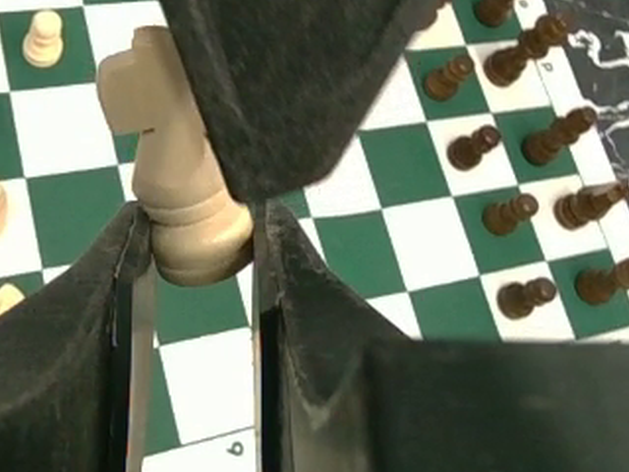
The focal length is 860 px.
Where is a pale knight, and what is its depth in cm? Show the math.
Position in the image: (170, 156)
Edges: (133, 40), (217, 280)
Size in the image = sqrt((217 - 133)^2 + (280 - 40)^2) = 254 px
True size: about 3.8 cm
Distance = focal length * true size / size in the image = 860 * 3.8 / 254 = 12.9 cm
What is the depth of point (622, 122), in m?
0.436
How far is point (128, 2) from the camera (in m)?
0.376
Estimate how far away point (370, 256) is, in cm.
36.2
